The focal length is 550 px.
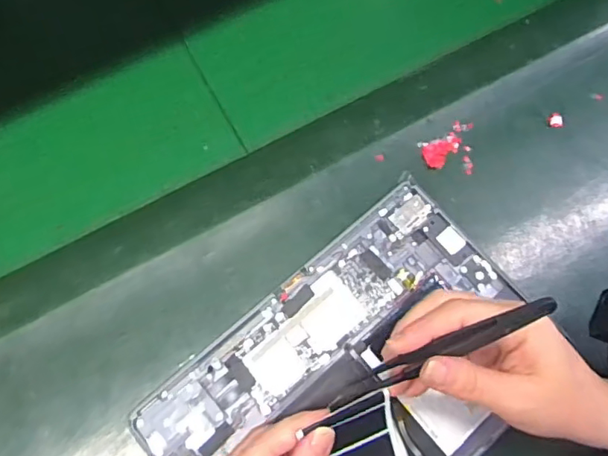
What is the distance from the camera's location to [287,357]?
0.366 m

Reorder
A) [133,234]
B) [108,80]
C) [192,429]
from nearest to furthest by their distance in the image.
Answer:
[192,429] → [133,234] → [108,80]

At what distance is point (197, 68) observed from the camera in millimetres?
467

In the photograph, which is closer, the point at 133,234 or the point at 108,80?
the point at 133,234

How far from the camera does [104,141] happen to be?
1.438ft

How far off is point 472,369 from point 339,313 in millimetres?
120

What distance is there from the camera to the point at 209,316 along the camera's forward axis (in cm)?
39.0

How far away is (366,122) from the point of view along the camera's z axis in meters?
0.436

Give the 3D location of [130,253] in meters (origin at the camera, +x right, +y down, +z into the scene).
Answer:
(-0.128, 0.019, 0.403)

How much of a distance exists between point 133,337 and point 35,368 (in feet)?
0.226

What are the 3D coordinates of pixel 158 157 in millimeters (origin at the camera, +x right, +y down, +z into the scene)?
(-116, -56, 435)

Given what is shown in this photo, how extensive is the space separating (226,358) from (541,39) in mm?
373

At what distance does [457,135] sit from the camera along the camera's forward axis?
1.438ft

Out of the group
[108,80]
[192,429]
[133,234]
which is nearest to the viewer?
[192,429]

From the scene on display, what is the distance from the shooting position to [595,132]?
1.457 ft

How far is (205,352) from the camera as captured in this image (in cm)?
36.3

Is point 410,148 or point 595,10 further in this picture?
point 595,10

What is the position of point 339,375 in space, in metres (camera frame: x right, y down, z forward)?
(0.024, 0.098, 0.363)

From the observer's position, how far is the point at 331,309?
374mm

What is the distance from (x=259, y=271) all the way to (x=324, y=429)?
0.460 ft

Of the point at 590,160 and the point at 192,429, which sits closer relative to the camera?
the point at 192,429

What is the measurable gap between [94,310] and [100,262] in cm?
3.7

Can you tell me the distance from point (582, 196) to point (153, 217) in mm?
335
